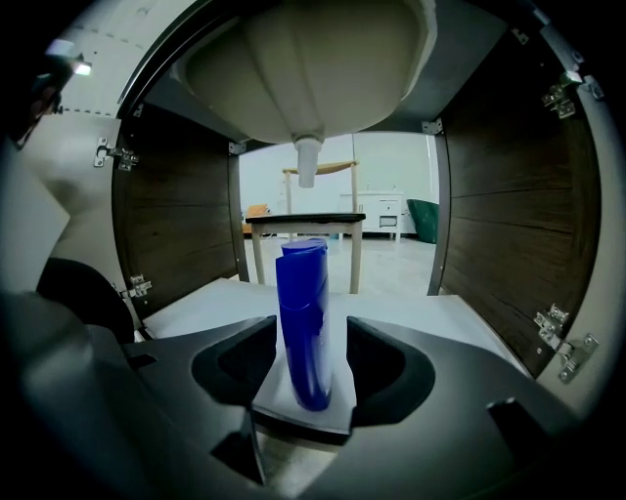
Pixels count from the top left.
Query: Could you estimate how far pixel column 393, row 246 is from the camera (centimeters)? No need to be exact. Say it as you would aloud.
Result: one hundred eighty-one centimetres
Query: Looking at this photo, what's the depth of pixel column 411, row 150 (centimeters)? No need to be exact. Say it as you would aloud.
Result: two hundred eighteen centimetres
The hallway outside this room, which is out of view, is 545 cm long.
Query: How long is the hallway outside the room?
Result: 545 cm
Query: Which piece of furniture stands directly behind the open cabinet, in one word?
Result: Chair
Query: If I drew a straight line from the spot @ column 420, row 315 to pixel column 384, row 146, how long would it be (centimeters)? No need to be exact. Say it as you would aloud.
Result: three hundred ten centimetres
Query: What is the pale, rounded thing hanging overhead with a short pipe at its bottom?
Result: A sink basin
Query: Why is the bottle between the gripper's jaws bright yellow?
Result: The bottle isn't yellow; it is blue.
